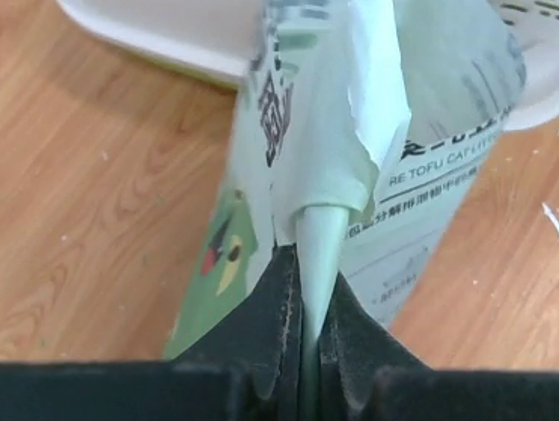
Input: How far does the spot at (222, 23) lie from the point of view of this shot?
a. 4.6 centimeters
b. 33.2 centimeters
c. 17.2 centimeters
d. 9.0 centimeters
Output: b.
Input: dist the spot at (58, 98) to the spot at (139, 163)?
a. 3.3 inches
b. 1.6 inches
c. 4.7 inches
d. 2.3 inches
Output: a.
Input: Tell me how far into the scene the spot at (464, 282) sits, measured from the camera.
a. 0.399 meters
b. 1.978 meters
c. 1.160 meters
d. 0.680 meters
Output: a.
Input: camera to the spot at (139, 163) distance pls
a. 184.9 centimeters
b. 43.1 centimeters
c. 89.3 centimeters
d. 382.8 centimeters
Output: b.
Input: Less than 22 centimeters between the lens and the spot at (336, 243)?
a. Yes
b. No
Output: a.
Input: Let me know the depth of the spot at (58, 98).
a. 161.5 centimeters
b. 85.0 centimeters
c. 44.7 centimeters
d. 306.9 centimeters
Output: c.
